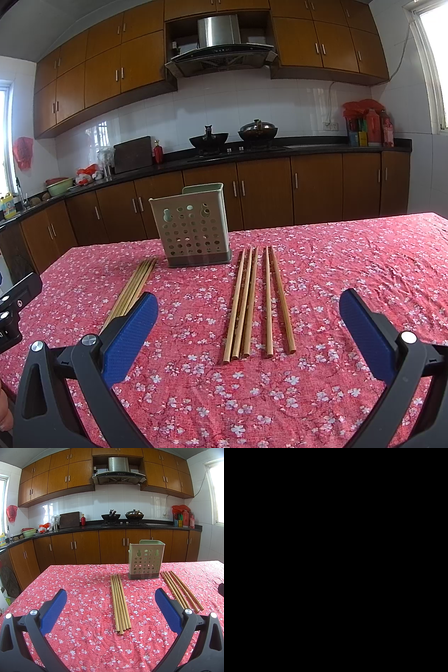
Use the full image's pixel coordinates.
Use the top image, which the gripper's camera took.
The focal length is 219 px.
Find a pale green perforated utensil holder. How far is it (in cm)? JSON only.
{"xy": [193, 227], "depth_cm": 38.0}
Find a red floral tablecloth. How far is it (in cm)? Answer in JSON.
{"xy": [391, 276], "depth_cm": 30.4}
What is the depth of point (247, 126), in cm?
155.5
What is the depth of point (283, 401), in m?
0.16
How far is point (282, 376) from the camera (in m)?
0.19
